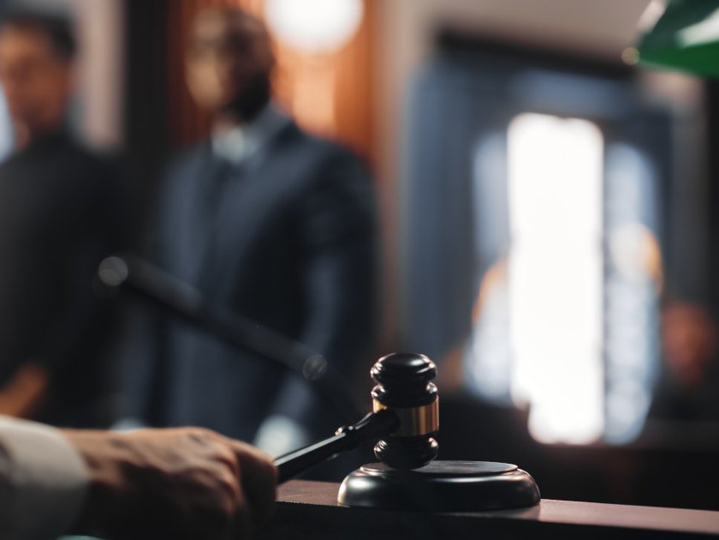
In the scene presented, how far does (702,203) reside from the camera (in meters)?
6.52

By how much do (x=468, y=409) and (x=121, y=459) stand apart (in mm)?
1514

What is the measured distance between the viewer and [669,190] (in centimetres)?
637

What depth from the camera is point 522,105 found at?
550cm

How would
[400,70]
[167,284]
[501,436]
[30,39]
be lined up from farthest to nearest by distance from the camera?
[400,70]
[30,39]
[501,436]
[167,284]

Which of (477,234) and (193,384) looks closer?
(193,384)

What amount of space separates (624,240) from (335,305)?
4.32 metres

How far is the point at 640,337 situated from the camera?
242 inches

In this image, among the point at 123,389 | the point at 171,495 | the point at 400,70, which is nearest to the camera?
the point at 171,495

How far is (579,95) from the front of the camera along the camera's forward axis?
19.1ft

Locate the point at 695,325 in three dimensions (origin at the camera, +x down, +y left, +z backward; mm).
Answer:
(312, -1896, -5285)

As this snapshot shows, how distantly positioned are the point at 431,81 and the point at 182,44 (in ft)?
4.69

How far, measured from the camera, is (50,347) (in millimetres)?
2552

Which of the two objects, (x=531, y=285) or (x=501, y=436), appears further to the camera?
(x=531, y=285)

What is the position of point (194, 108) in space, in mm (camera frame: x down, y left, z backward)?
(-744, 760, -4240)

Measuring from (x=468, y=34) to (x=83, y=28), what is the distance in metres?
2.27

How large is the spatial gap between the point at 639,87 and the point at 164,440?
235 inches

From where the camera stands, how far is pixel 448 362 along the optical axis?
503 centimetres

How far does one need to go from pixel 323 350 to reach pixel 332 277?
0.17 metres

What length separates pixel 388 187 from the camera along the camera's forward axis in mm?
4953

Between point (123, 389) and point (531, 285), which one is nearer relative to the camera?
point (123, 389)

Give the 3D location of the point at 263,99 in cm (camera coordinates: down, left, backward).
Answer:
(-44, 25, -240)

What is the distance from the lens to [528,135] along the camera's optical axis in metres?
5.63
